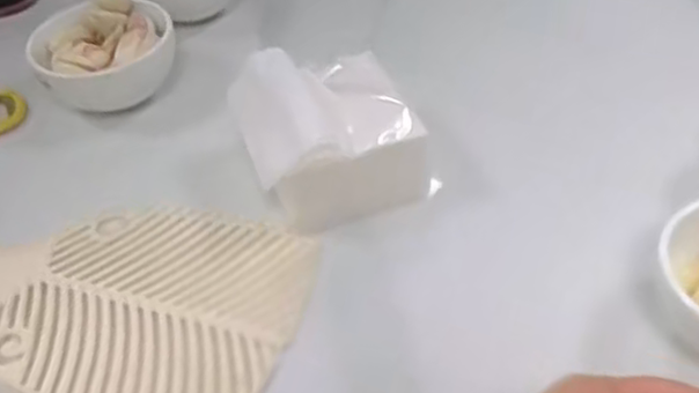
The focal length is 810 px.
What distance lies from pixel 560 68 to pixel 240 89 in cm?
24.2

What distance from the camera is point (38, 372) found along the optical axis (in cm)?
41.5

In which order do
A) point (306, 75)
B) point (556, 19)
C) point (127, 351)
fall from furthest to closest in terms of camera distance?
point (556, 19) → point (306, 75) → point (127, 351)

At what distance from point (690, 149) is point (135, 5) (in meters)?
0.391

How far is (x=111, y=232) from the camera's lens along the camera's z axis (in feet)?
1.614

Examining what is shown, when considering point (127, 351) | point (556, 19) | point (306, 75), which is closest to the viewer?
point (127, 351)

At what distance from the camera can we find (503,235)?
1.484ft

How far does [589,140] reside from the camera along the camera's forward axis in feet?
1.694

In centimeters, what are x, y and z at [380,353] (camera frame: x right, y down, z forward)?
(1.6, 8.0, 40.7)

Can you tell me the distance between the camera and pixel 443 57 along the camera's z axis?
606 mm

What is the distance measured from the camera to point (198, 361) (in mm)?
422

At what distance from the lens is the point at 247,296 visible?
448 millimetres

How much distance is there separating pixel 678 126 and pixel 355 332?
258 millimetres

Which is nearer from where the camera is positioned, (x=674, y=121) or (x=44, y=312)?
(x=44, y=312)

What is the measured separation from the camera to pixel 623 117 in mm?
533

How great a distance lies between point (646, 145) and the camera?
50.6 centimetres

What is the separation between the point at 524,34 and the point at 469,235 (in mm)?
244

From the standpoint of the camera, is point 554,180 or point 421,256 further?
point 554,180

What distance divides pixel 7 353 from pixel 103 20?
257 mm

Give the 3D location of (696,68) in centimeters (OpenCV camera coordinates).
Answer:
(24.3, -8.9, 56.0)

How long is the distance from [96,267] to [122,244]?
0.069ft

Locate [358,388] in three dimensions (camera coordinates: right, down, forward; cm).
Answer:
(0.4, 9.6, 39.7)

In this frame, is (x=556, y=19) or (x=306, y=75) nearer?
(x=306, y=75)
